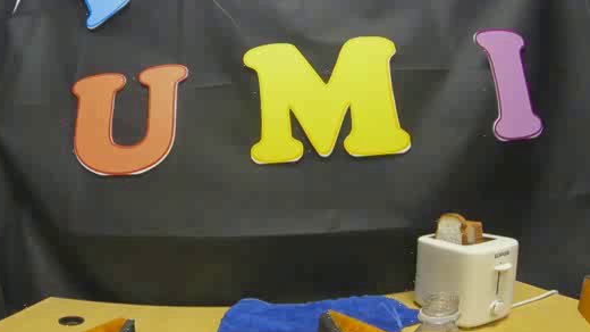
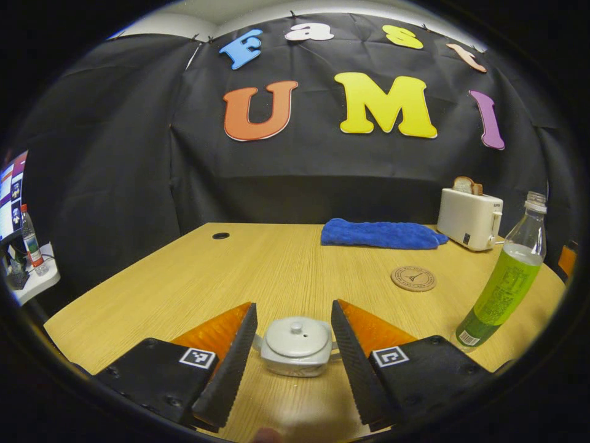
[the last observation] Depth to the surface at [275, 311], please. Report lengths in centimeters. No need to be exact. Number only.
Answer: 24
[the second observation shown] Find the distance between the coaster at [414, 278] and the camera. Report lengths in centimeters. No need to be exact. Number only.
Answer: 28
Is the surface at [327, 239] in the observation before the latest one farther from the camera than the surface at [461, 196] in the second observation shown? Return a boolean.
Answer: True
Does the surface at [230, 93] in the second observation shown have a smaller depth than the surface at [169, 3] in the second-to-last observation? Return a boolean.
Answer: True
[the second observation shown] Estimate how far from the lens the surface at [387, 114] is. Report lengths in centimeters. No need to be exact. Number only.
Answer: 50
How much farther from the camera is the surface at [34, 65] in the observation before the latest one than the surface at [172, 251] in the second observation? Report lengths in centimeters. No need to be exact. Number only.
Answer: 36
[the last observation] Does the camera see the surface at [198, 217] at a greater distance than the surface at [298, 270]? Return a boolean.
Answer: True
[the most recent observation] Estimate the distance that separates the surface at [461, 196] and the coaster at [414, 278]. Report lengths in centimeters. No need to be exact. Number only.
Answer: 31
